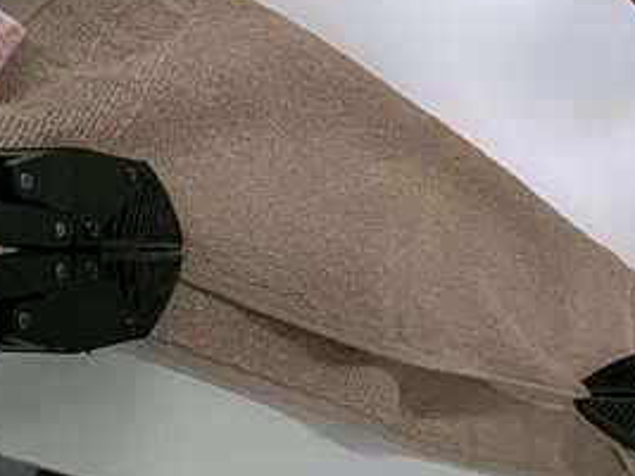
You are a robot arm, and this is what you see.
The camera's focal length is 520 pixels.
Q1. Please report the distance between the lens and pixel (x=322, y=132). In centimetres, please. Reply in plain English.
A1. The camera sees pixel (x=322, y=132) at a depth of 25.9 centimetres.

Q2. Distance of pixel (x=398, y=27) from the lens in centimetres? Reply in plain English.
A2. From the viewpoint of this photo, pixel (x=398, y=27) is 32.8 centimetres away.

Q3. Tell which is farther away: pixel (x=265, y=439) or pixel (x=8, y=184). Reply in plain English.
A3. From the camera's viewpoint, the farther of pixel (x=265, y=439) and pixel (x=8, y=184) is pixel (x=265, y=439).

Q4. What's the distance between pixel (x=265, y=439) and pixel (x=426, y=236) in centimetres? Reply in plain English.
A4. The straight-line distance between pixel (x=265, y=439) and pixel (x=426, y=236) is 13.0 centimetres.

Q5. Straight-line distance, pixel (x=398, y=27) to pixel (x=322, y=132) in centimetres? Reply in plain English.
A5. The segment joining pixel (x=398, y=27) and pixel (x=322, y=132) has a length of 11.8 centimetres.

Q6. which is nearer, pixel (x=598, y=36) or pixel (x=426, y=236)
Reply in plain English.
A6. From the camera's viewpoint, the closer of pixel (x=598, y=36) and pixel (x=426, y=236) is pixel (x=426, y=236).

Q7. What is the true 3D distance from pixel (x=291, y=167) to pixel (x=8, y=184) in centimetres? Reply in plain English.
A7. A straight line from pixel (x=291, y=167) to pixel (x=8, y=184) would be 13.0 centimetres long.

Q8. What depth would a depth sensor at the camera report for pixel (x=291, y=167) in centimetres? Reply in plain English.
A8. The z-distance from the camera to pixel (x=291, y=167) is 24.5 centimetres.

